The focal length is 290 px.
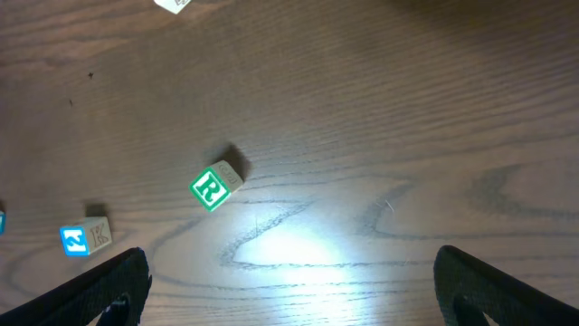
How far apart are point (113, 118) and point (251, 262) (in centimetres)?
19.6

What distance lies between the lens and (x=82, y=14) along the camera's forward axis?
275 mm

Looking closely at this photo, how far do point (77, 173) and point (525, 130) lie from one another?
41.3 centimetres

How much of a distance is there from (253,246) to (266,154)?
91mm

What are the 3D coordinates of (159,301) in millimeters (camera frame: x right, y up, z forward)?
(-138, -152, 317)

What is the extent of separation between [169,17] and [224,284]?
258 millimetres

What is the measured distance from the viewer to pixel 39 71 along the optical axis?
0.975ft

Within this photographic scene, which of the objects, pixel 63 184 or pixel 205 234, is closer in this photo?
pixel 205 234

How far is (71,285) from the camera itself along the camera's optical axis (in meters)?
0.068

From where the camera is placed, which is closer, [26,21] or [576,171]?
[576,171]

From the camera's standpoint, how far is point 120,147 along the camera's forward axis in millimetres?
293

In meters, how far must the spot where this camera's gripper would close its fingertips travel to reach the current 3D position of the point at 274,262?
0.194

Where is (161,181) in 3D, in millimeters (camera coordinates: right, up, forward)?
(-124, -20, 290)

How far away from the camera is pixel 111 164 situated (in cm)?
29.9

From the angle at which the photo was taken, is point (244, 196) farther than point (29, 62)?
No

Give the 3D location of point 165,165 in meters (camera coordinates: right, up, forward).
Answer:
(-0.119, -0.004, 0.286)

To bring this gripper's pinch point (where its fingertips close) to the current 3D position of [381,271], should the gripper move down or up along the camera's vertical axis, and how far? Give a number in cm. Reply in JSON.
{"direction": "down", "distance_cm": 6.2}

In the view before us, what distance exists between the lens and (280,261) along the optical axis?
277 millimetres

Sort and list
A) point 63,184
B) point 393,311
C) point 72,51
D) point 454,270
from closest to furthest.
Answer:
1. point 454,270
2. point 393,311
3. point 72,51
4. point 63,184

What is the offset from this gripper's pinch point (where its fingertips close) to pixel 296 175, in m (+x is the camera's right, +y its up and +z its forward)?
(0.009, 0.023, 0.164)

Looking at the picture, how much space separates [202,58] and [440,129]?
0.680ft

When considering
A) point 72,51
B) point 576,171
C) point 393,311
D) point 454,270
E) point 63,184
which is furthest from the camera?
point 63,184

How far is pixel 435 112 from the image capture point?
0.226 m

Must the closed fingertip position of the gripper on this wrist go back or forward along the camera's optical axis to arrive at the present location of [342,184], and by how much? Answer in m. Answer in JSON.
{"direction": "forward", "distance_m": 0.157}

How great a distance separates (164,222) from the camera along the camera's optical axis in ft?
0.976

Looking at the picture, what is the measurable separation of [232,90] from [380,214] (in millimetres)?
166

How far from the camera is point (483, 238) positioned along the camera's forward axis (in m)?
0.234
